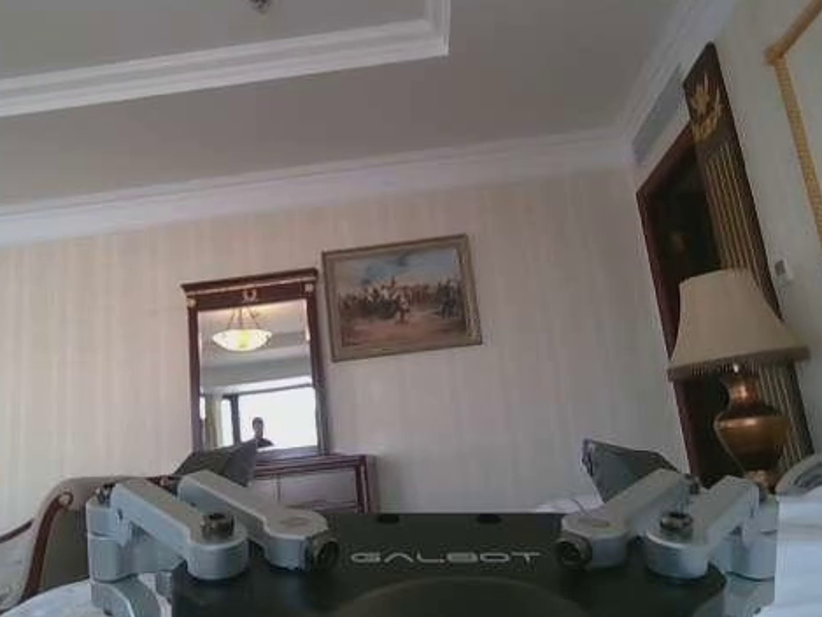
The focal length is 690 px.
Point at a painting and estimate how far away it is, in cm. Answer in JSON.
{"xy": [400, 297], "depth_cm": 366.6}
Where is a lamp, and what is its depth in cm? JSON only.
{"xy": [738, 353], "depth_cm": 208.3}
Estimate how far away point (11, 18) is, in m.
2.571
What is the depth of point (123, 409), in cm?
363.3
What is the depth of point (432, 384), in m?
3.551
